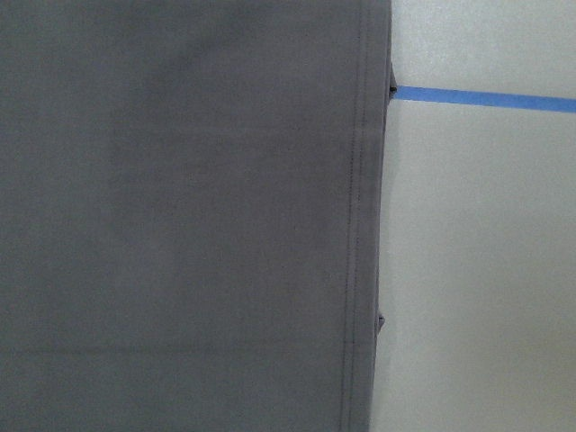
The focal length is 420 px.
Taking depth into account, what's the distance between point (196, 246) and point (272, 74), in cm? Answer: 13.9
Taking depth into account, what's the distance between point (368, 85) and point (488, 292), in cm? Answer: 17.1
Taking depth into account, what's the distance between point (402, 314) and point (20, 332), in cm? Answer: 28.4
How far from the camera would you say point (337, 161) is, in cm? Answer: 30.1
